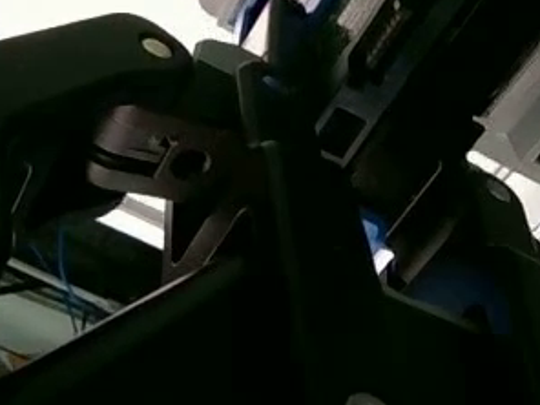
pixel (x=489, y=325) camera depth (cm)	9.6
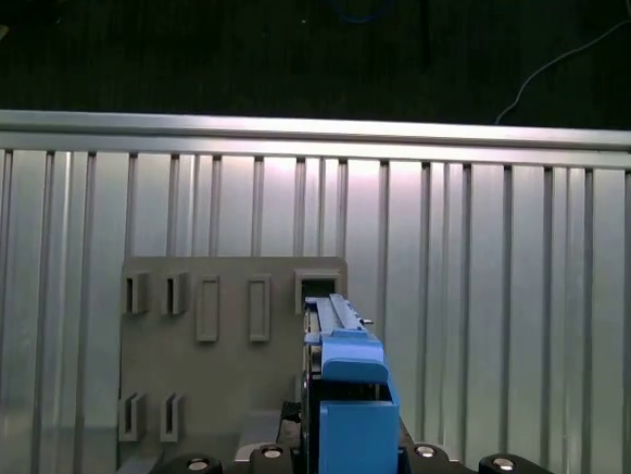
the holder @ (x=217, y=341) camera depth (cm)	39.0
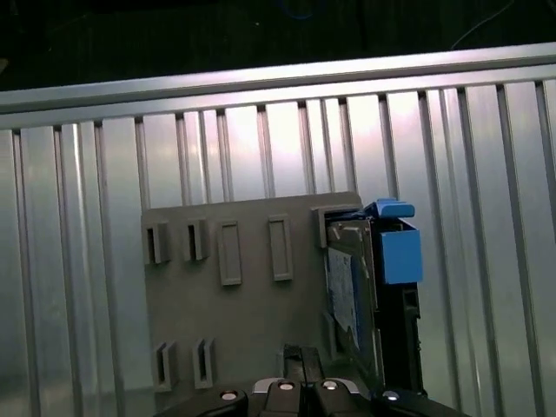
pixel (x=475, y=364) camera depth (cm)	32.8
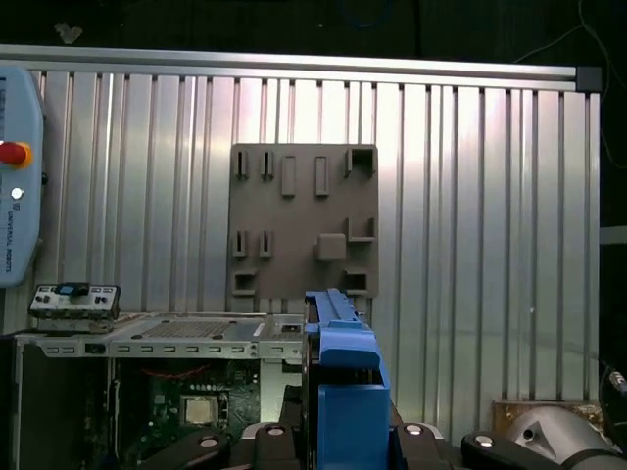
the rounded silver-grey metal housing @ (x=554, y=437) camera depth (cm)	48.6
